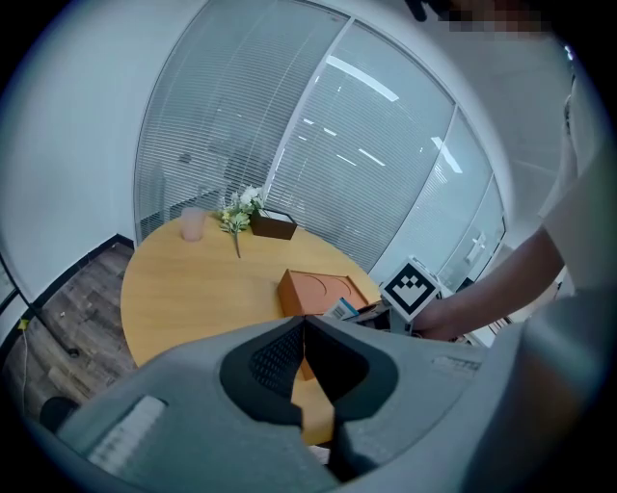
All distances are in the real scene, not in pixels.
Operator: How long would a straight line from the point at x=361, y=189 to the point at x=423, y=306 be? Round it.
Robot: Approximately 1.01 m.
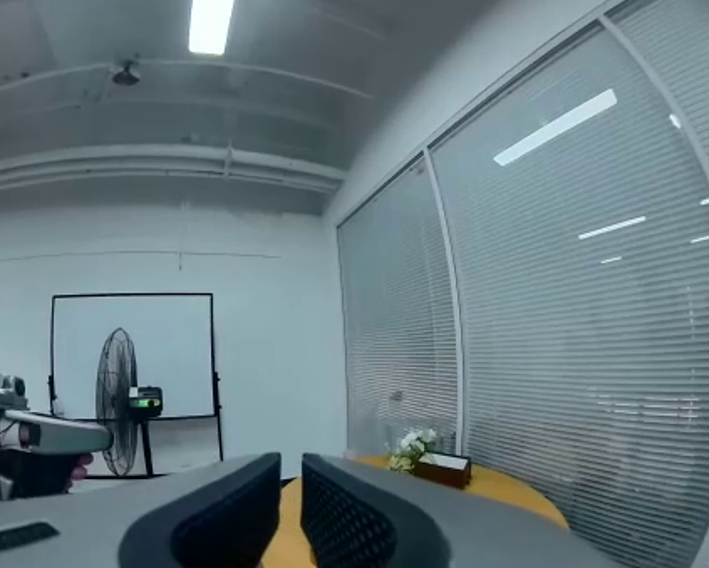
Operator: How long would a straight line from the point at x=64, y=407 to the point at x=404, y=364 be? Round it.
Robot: Approximately 2.49 m.
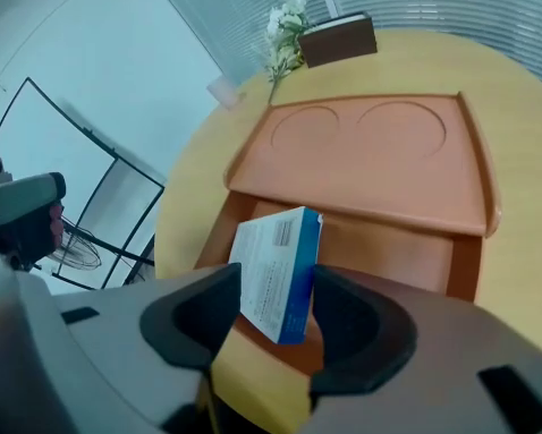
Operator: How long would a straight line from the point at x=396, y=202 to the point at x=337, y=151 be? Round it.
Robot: Approximately 0.07 m.
